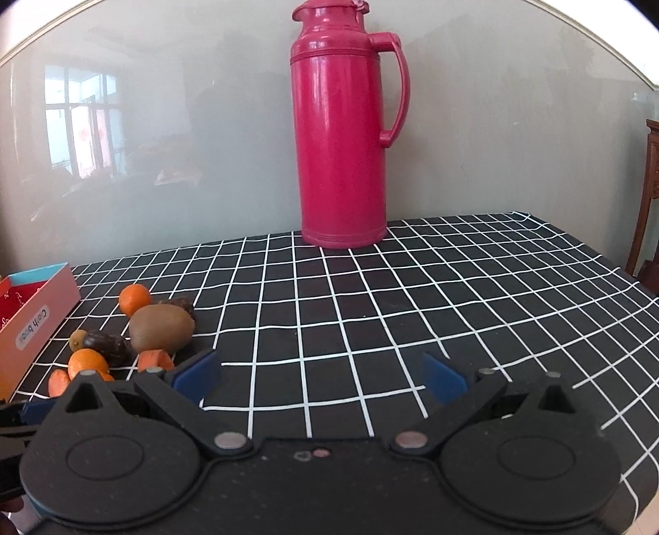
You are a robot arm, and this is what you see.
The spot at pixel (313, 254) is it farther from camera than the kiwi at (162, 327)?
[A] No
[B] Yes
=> B
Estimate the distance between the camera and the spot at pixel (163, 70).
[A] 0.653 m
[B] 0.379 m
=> B
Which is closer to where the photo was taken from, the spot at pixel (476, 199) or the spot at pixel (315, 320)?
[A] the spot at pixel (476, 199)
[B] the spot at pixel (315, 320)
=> B
